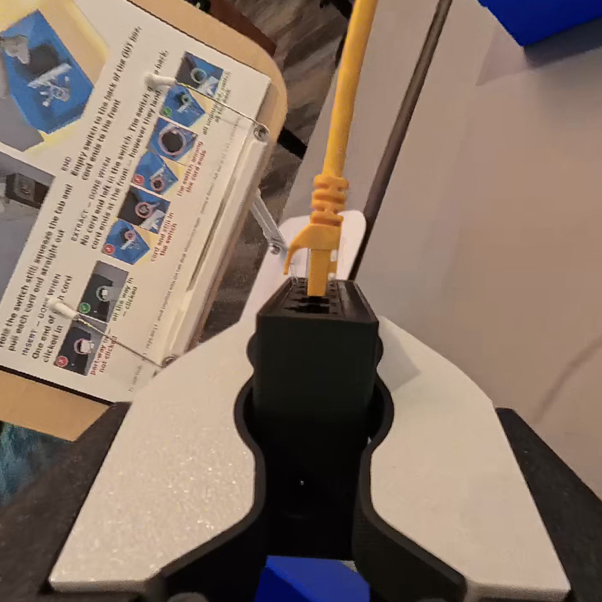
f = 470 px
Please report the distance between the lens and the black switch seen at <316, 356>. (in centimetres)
Approx. 9 cm
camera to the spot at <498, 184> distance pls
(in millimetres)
Approx. 366 mm
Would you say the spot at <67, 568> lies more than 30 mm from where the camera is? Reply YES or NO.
YES
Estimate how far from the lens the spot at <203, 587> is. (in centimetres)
Approx. 6 cm
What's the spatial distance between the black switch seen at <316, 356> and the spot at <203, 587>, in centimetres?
Approx. 4 cm
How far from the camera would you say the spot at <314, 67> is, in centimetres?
Approx. 254 cm
